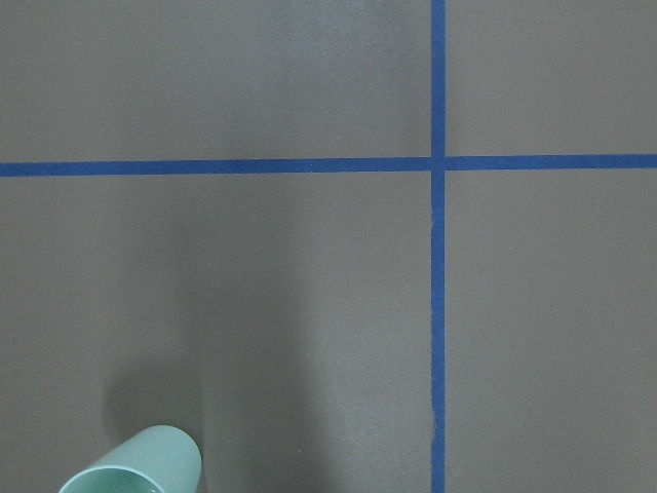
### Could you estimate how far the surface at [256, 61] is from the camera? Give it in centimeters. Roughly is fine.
Looks like 35 centimeters.

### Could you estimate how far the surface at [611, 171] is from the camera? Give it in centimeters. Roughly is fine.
Looks like 35 centimeters.

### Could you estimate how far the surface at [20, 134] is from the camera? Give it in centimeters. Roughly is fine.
Looks like 35 centimeters.

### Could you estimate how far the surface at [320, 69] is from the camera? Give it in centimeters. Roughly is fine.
Looks like 35 centimeters.

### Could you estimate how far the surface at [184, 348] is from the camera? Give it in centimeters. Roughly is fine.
Looks like 36 centimeters.

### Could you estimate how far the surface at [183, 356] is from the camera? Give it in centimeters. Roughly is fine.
Looks like 36 centimeters.

